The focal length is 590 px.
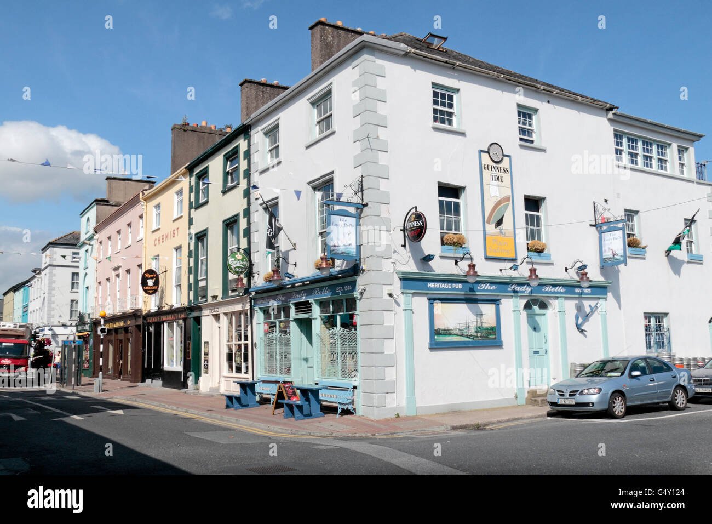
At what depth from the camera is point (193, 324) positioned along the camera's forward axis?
24219mm

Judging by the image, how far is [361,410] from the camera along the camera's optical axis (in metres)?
14.6

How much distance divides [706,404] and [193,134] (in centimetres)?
2330

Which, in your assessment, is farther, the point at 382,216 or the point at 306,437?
the point at 382,216

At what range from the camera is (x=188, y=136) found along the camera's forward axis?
28188 millimetres

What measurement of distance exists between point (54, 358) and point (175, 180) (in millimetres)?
28050

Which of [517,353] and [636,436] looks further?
[517,353]

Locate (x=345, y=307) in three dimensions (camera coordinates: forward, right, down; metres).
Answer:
(15.77, -0.28, 1.21)

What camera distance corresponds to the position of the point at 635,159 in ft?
70.8

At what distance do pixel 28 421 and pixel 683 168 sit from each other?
78.2 ft

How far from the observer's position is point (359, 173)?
1531cm

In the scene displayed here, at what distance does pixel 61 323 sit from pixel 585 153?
45.0 meters

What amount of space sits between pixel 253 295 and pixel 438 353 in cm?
752

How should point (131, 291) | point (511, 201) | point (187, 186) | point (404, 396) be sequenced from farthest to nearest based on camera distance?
point (131, 291) > point (187, 186) > point (511, 201) > point (404, 396)

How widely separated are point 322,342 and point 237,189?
7.92m

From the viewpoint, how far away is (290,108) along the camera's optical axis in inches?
742

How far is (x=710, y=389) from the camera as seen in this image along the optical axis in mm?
16281

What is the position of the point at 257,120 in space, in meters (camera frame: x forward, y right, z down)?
(20.78, -3.43, -4.93)

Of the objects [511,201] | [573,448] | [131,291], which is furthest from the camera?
[131,291]

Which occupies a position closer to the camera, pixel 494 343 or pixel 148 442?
pixel 148 442

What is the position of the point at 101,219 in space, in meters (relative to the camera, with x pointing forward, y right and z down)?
(38.03, -16.27, -2.71)

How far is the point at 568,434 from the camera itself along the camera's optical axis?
36.6 feet

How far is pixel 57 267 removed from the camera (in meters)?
52.4
